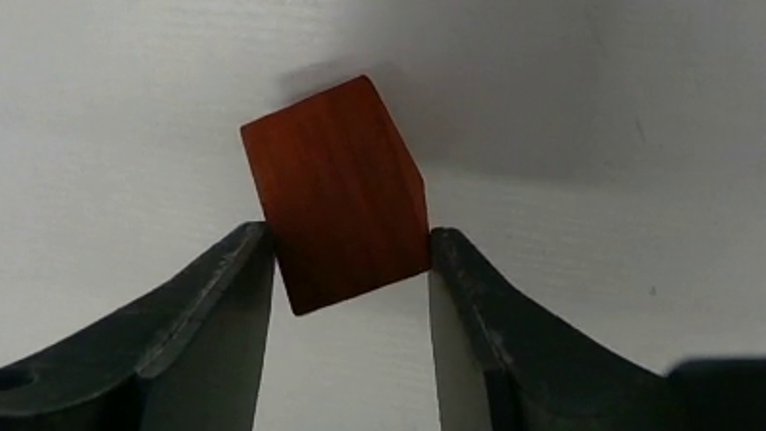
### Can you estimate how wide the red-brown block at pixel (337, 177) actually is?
1.2 inches

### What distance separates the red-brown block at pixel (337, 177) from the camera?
5.7 inches

